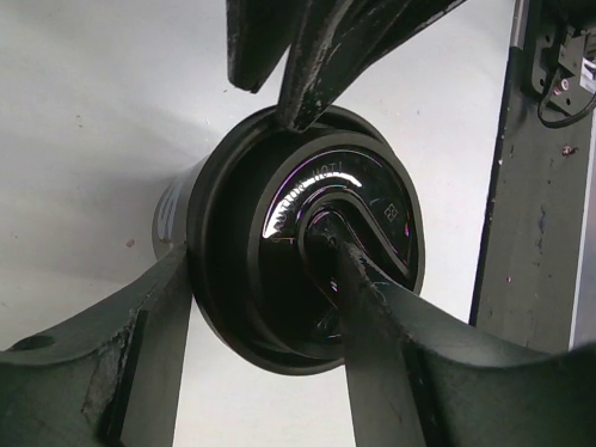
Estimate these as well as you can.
[request] Is it the case that point (x=364, y=110) is closer to the camera than point (x=140, y=191)? True or false?
[reply] False
[request] Which is more close to camera, point (x=143, y=228) or point (x=249, y=54)?
[reply] It's point (x=249, y=54).
[request] Say the depth of point (x=503, y=100). Answer in cm.
[reply] It's roughly 37.5 centimetres from the lens.
[request] how far away is point (x=487, y=177) from the camera in this shot
Answer in cm.
[reply] I'd say 36.1 centimetres.
[request] What distance is point (x=354, y=300) from the camera at in cm?
[reply] Depth: 12.0 centimetres.
